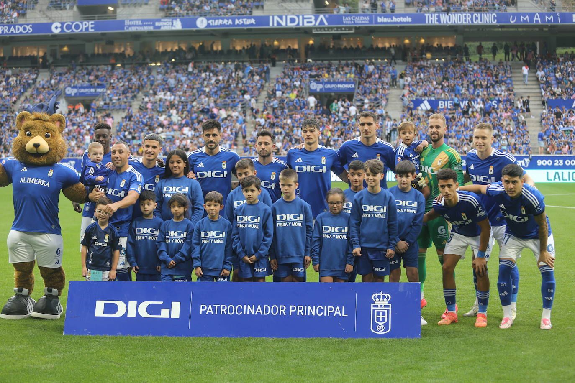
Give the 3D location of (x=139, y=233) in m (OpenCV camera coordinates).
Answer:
(-1.66, 0.47, 6.80)

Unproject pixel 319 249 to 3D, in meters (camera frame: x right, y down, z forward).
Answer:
(0.35, 0.63, 6.57)

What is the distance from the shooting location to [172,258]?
6582mm

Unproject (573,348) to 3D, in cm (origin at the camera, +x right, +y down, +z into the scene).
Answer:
(254, 139, 540)

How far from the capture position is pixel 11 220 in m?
16.3

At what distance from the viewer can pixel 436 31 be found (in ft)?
134

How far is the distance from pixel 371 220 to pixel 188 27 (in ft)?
116

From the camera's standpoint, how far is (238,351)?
541 cm

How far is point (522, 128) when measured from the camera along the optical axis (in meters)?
32.2

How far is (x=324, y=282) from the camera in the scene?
6145 mm

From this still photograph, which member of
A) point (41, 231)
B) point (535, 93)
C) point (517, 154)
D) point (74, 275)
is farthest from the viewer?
point (535, 93)

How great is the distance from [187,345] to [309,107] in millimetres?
31487

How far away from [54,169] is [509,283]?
5140 millimetres

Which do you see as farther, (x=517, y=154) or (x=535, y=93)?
(x=535, y=93)

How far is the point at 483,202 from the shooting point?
6.98m

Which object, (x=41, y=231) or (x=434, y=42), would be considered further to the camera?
(x=434, y=42)

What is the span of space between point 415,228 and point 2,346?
4296 millimetres

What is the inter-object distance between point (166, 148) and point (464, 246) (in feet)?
92.1

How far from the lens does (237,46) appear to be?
42312 millimetres

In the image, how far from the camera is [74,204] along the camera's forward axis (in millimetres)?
7809

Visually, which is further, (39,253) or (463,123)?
(463,123)

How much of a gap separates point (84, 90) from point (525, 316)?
1471 inches

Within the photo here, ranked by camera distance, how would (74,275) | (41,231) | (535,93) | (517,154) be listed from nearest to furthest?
(41,231) < (74,275) < (517,154) < (535,93)
